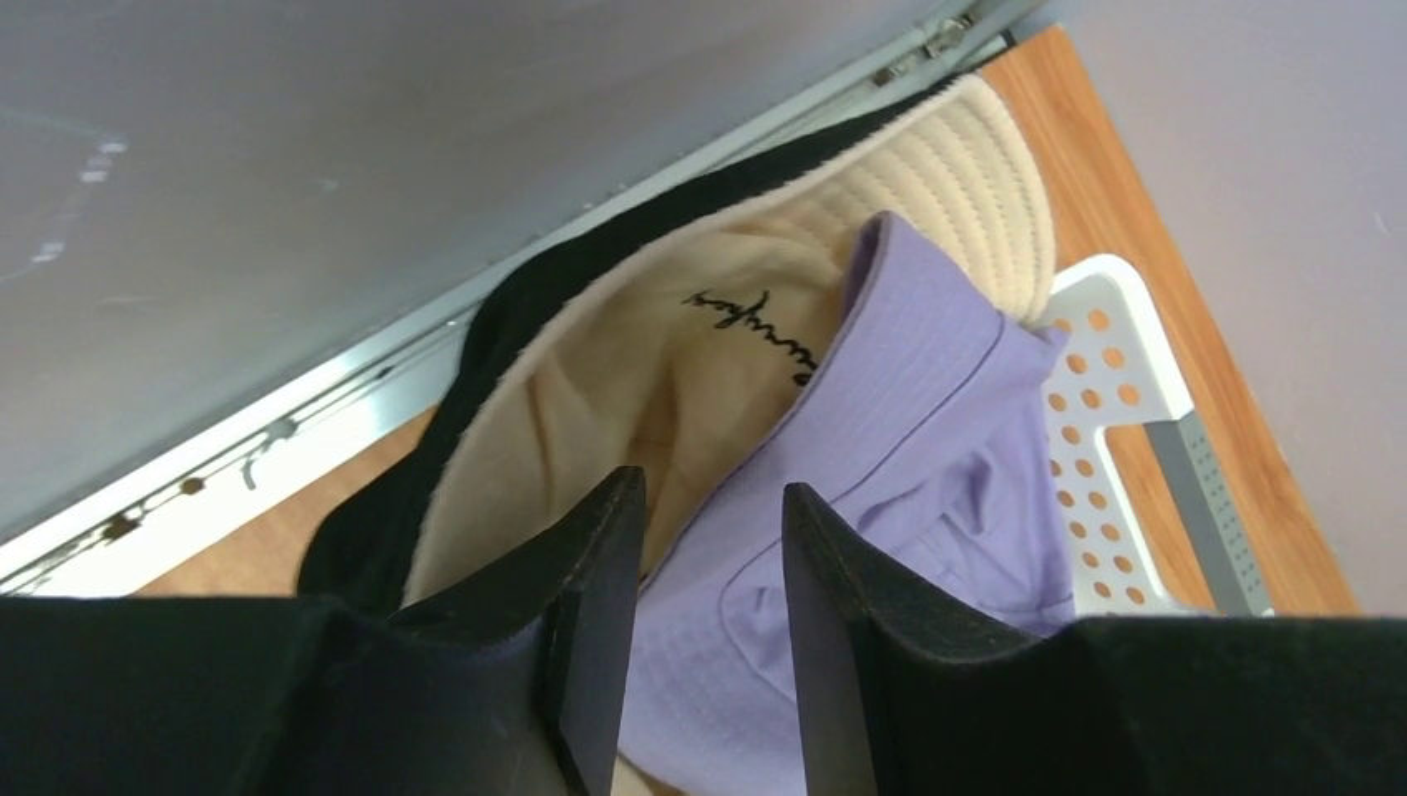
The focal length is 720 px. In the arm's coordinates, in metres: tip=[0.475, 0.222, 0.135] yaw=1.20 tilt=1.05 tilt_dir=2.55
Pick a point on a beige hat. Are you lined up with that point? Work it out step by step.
Beige hat: at (664, 367)
Going straight down, the gripper lands at: (694, 494)
Offset right in the picture ≈ -0.007 m
Offset up in the picture ≈ 0.028 m
Picture right, in the arm's axes = (cos(yaw), sin(yaw)) = (cos(1.20), sin(1.20)) = (0.362, 0.932)
Picture up, in the arm's axes = (-sin(yaw), cos(yaw)) = (-0.932, 0.362)
Move = offset right × picture right + offset up × picture up = -0.007 × (0.362, 0.932) + 0.028 × (-0.932, 0.362) = (-0.029, 0.004) m
Target = tip + move = (0.475, 0.222) + (-0.029, 0.004) = (0.446, 0.226) m
Distance to move = √((-0.029)² + 0.004²) = 0.029 m
Lined up (within 0.02 m)? 0.029 ≥ 0.02, so no
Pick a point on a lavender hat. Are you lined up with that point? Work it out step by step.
Lavender hat: at (898, 450)
Going straight down, the gripper lands at: (694, 494)
Offset right in the picture ≈ 0.052 m
Offset up in the picture ≈ 0.012 m
Picture right, in the arm's axes = (cos(yaw), sin(yaw)) = (cos(1.20), sin(1.20)) = (0.362, 0.932)
Picture up, in the arm's axes = (-sin(yaw), cos(yaw)) = (-0.932, 0.362)
Move = offset right × picture right + offset up × picture up = 0.052 × (0.362, 0.932) + 0.012 × (-0.932, 0.362) = (0.008, 0.053) m
Target = tip + move = (0.475, 0.222) + (0.008, 0.053) = (0.483, 0.275) m
Distance to move = √(0.008² + 0.053²) = 0.054 m
Lined up (within 0.02 m)? 0.054 ≥ 0.02, so no
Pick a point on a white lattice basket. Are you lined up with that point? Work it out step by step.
White lattice basket: at (1147, 400)
Going straight down, the gripper lands at: (694, 494)
Offset right in the picture ≈ 0.177 m
Offset up in the picture ≈ 0.037 m
Picture right, in the arm's axes = (cos(yaw), sin(yaw)) = (cos(1.20), sin(1.20)) = (0.362, 0.932)
Picture up, in the arm's axes = (-sin(yaw), cos(yaw)) = (-0.932, 0.362)
Move = offset right × picture right + offset up × picture up = 0.177 × (0.362, 0.932) + 0.037 × (-0.932, 0.362) = (0.030, 0.178) m
Target = tip + move = (0.475, 0.222) + (0.030, 0.178) = (0.505, 0.400) m
Distance to move = √(0.030² + 0.178²) = 0.181 m
Lined up (within 0.02 m)? 0.181 ≥ 0.02, so no
